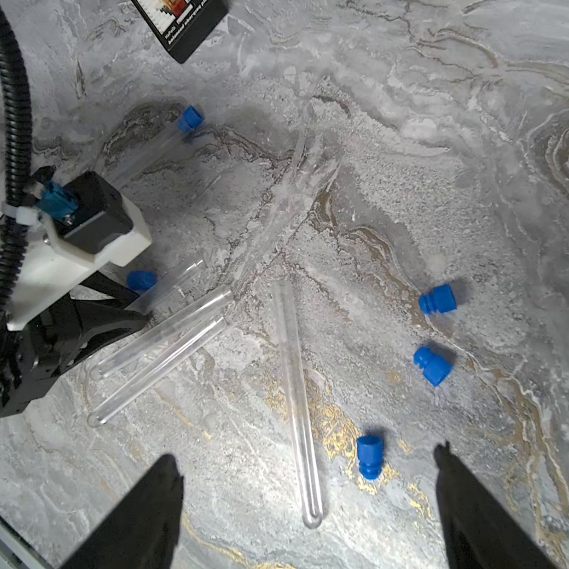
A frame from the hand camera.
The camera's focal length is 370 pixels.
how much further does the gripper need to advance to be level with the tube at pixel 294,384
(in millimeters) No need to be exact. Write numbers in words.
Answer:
One hundred thirty-seven millimetres
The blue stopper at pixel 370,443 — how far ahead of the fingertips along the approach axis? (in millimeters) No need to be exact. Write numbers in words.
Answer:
Ninety-five millimetres
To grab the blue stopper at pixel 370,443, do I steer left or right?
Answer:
Right
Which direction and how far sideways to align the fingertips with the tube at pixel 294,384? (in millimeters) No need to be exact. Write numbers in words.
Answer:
Fifteen millimetres left
